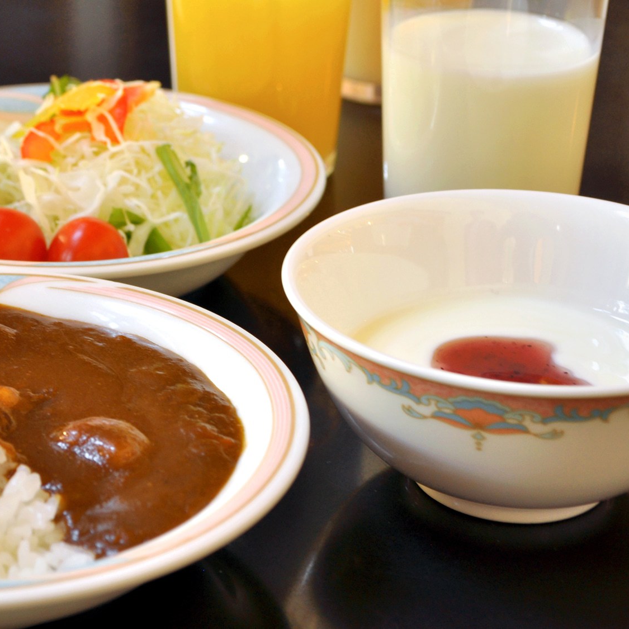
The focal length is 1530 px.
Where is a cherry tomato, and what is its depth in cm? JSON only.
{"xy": [1, 235], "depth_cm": 47.1}
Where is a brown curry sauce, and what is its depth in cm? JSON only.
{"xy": [40, 403], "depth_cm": 37.8}
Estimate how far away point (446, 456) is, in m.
0.356
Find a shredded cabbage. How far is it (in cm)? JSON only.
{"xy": [118, 178], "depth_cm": 51.6}
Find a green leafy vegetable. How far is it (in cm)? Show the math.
Location: (185, 187)
Edge pixels: (166, 145), (207, 239)
Size in pixels = √((207 - 166)² + (239 - 145)²) = 103 px
Physical size ≈ 3.4 cm
Depth = focal length × physical size / size in pixels = 1530 × 3.4 / 103 = 50.5 cm
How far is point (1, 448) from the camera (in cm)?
35.9
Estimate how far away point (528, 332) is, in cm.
38.9
